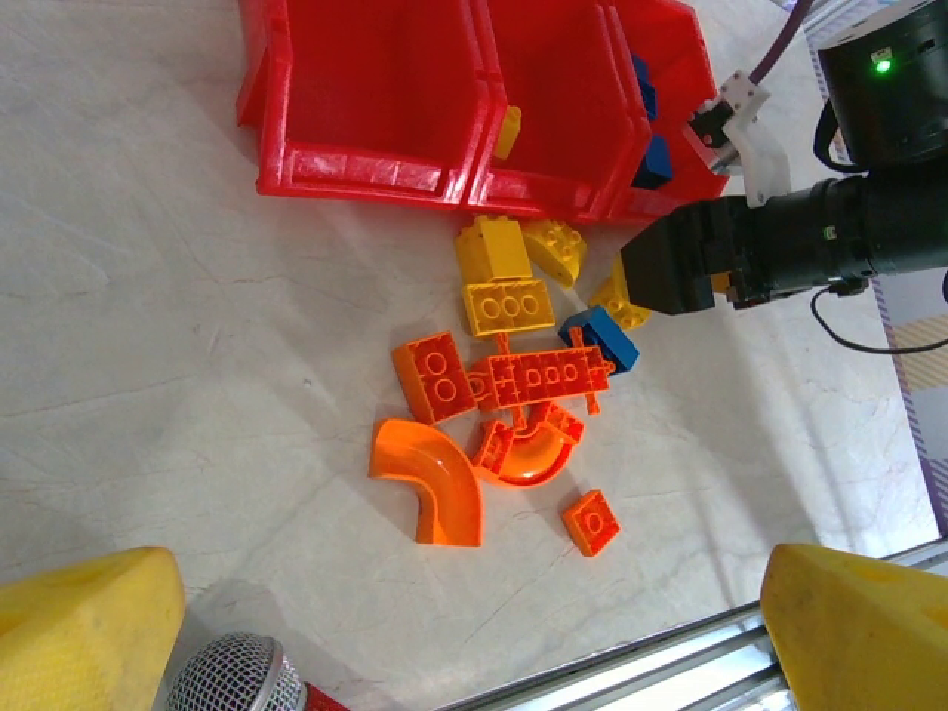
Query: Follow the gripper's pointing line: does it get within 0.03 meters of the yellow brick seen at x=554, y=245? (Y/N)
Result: N
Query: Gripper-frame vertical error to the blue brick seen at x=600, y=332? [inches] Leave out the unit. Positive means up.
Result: -3.4
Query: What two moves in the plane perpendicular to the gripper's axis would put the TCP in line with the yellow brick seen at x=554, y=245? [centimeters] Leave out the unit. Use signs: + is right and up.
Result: (6.3, -3.6)
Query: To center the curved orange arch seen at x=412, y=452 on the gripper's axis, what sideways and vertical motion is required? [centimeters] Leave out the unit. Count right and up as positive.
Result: (-2.9, -11.4)
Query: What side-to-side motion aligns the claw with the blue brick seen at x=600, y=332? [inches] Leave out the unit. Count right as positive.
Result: 3.6
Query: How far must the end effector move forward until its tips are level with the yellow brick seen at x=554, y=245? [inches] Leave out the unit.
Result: 13.1
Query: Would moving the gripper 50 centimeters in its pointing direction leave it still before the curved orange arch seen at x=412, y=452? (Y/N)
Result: N
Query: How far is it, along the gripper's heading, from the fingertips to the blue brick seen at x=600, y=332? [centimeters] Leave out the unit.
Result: 29.5
